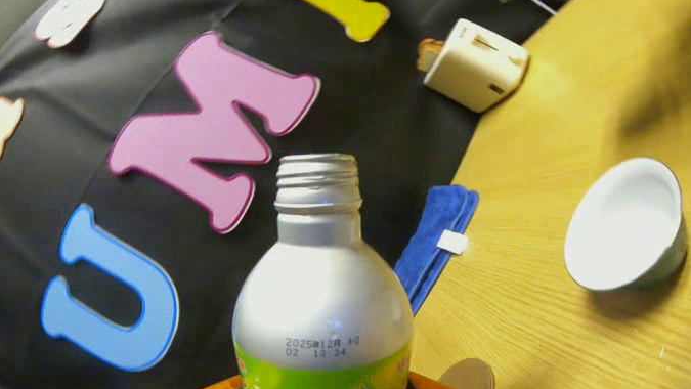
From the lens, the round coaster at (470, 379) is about 22.8 cm away.
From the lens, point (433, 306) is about 39.5 cm away.
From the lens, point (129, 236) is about 51.2 cm away.
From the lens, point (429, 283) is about 43.6 cm away.
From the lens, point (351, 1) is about 63.1 cm away.
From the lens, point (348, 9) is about 63.4 cm away.
